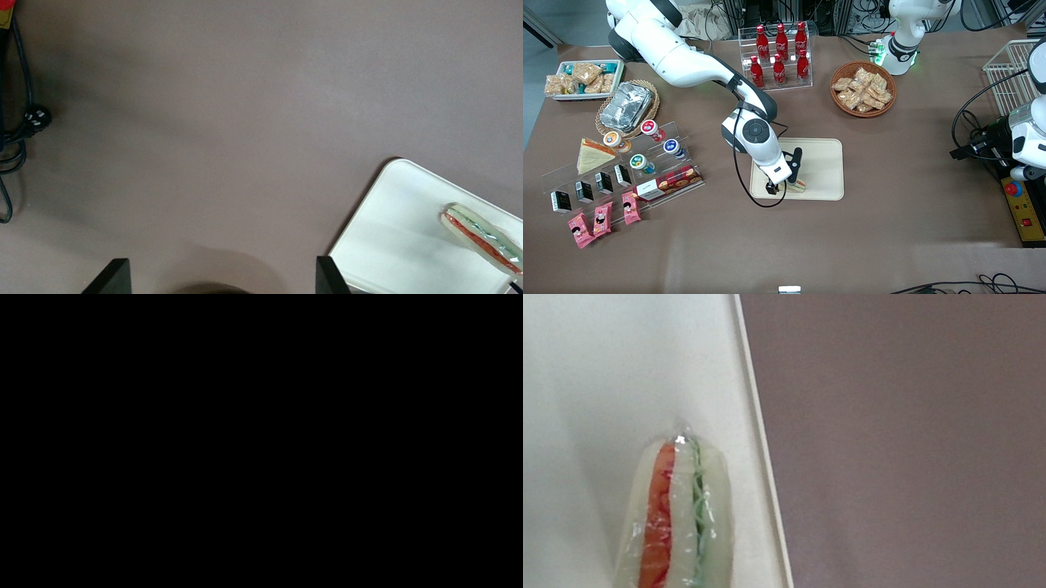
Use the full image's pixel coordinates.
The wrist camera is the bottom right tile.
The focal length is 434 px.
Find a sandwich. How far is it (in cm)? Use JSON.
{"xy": [676, 585], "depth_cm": 18.4}
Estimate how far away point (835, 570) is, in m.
0.273
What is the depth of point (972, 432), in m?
0.281
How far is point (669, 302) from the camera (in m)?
0.264
